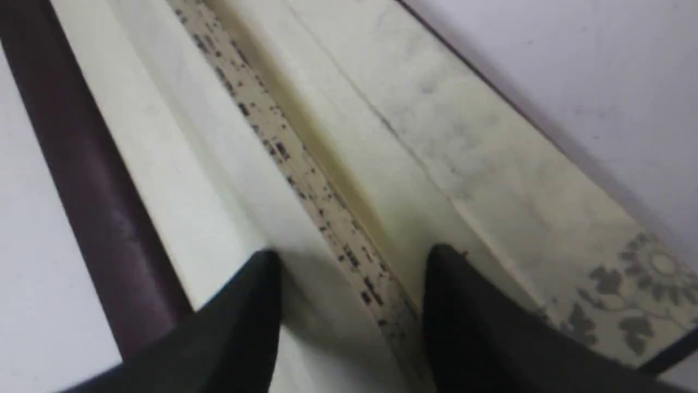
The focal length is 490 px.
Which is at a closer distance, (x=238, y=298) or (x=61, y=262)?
(x=238, y=298)

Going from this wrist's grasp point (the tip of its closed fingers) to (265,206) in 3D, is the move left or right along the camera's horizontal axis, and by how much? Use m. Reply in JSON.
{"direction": "left", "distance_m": 0.021}

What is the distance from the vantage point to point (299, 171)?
4.86 inches

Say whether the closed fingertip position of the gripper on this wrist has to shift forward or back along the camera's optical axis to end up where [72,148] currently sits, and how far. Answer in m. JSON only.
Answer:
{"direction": "forward", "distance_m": 0.024}

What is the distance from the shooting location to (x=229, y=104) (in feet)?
0.413

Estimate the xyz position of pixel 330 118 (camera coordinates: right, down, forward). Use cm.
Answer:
(-0.4, -1.3, 13.0)

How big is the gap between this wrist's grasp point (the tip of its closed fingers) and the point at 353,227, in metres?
0.015

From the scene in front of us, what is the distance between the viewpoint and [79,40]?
14.7cm

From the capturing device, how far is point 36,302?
0.486 feet

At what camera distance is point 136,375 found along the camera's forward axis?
65mm

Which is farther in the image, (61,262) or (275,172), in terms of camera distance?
(61,262)

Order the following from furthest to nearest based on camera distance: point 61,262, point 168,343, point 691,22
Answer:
point 61,262 → point 691,22 → point 168,343

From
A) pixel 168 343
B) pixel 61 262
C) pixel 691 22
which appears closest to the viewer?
pixel 168 343

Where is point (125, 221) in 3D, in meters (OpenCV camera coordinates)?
(-0.062, 0.015, 0.140)

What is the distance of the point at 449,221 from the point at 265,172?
1.85 inches

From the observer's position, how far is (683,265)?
11.3 centimetres

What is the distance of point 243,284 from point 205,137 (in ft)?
0.158

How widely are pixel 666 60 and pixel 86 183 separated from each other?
0.506ft

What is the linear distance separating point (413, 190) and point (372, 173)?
1.1 centimetres

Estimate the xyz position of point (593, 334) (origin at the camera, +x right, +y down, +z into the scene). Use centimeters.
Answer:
(5.6, 3.7, 11.0)

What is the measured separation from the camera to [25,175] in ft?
0.490

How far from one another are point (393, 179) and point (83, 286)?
96mm

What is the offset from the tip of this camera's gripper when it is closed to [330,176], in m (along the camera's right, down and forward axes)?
(-0.005, -0.027, 0.006)

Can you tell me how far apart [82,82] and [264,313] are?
0.316 feet

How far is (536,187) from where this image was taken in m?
0.119

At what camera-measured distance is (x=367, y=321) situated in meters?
0.116

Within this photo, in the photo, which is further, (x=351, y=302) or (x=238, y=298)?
(x=351, y=302)
